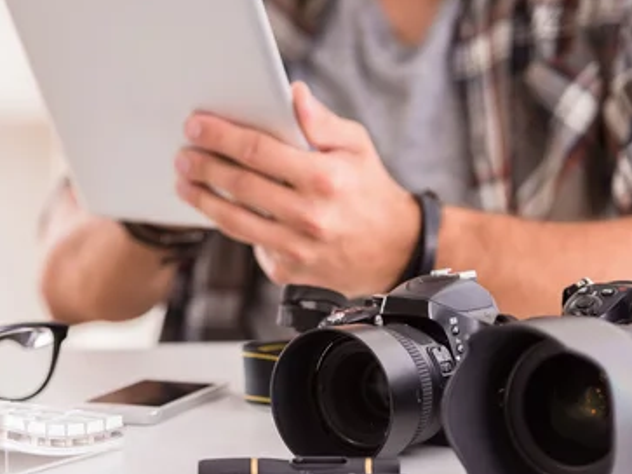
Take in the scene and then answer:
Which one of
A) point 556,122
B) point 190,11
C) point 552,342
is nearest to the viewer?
point 552,342

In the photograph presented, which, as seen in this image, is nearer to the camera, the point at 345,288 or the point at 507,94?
the point at 345,288

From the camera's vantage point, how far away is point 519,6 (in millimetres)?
1595

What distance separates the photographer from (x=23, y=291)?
10.3 ft

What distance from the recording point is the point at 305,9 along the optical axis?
1706mm

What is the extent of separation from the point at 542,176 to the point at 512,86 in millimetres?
110

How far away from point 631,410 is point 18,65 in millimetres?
2609

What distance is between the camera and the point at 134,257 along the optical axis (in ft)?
4.96

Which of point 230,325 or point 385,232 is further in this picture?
point 230,325

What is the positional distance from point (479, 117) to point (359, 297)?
1.26 ft

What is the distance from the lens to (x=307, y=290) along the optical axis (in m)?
1.02

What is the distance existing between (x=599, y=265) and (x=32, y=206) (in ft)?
6.93

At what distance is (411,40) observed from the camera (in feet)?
5.51

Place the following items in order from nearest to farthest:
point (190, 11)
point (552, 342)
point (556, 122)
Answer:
point (552, 342), point (190, 11), point (556, 122)

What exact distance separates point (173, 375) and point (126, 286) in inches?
16.8

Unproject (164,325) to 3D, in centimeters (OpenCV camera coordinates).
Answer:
(-20, 11, 178)

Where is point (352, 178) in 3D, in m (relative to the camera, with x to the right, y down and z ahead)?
(0.03, -0.05, 1.11)

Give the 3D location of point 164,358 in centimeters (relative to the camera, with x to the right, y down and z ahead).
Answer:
(-14, 11, 123)

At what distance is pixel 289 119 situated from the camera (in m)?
1.07

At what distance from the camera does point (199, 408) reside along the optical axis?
996 mm

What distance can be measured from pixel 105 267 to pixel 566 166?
0.53 m

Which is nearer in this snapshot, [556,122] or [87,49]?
[87,49]

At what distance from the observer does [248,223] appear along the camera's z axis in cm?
115
